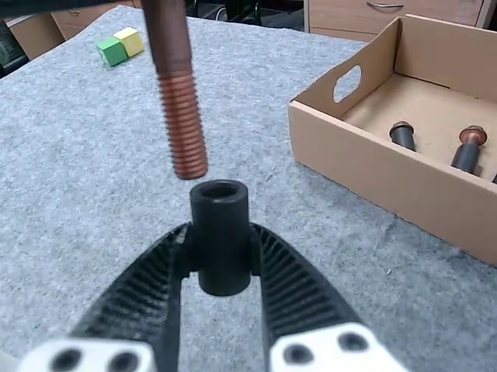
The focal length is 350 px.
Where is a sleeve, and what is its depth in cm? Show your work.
Position in the image: (219, 225)
Endpoints: (217, 180), (223, 296)
Size in the image = sqrt((223 - 217)^2 + (296 - 180)^2) = 116 px
Actual size ≈ 4.1 cm
Depth = focal length * actual size / size in the image = 350 * 4.1 / 116 = 12.4 cm
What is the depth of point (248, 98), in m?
0.403
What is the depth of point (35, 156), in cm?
39.9
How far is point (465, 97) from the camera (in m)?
0.335
